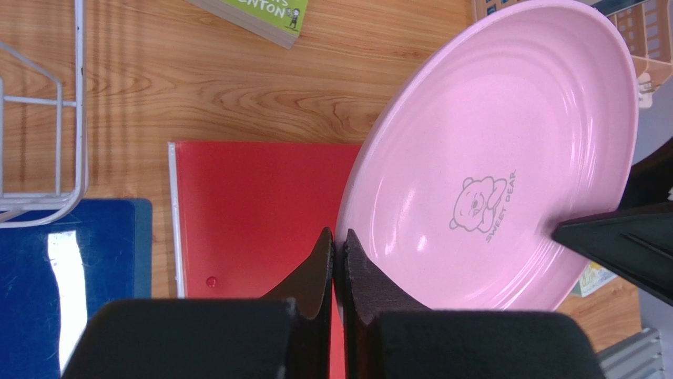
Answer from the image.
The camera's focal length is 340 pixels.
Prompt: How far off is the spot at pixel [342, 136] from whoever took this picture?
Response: 35.3 centimeters

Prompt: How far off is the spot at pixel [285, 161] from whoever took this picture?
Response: 31.6 centimeters

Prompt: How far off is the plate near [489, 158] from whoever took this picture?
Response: 18.2 centimeters

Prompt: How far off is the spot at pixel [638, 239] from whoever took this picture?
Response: 19.5 centimeters

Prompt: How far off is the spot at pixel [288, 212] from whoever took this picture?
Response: 31.4 centimeters

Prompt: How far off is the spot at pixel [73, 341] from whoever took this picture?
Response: 24.2 centimeters

